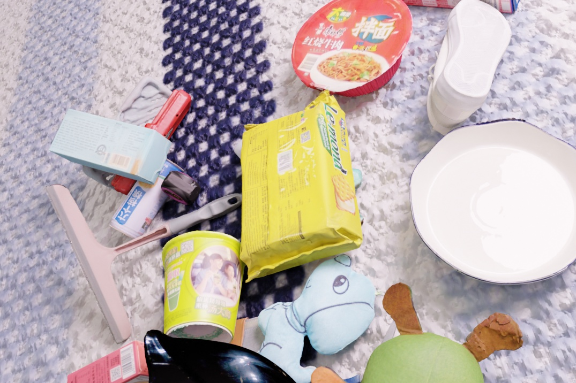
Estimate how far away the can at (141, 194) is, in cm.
78.7
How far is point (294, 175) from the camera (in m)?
0.62
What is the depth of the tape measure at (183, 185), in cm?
76.6
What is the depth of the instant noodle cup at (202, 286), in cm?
61.6
